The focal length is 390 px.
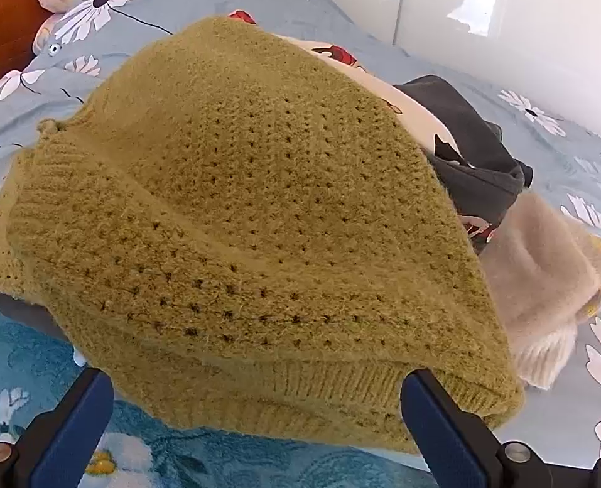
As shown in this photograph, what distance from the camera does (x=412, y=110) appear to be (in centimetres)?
21.5

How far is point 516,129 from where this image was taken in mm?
734

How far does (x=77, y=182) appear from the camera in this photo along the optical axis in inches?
5.83

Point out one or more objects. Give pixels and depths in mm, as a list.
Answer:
- sweater (244, 237): 167 mm
- dark grey garment (476, 149): 265 mm

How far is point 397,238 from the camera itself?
182 mm

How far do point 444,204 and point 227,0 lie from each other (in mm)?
729

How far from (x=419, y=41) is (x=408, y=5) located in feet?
0.466

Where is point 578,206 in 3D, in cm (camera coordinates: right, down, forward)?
(46.8, -6.8, 52.0)

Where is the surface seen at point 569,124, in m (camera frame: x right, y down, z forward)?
(0.824, -0.367, 0.914)

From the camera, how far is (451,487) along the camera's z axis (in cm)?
7.5

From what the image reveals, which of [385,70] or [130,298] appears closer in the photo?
[130,298]

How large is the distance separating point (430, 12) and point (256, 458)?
1.441m

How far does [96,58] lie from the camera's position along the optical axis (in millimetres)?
585

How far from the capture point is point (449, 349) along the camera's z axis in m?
0.149

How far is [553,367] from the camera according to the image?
249 mm

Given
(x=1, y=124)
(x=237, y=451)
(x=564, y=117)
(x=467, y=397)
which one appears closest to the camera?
(x=467, y=397)

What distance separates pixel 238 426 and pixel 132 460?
10.8cm

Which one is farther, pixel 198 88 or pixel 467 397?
pixel 198 88
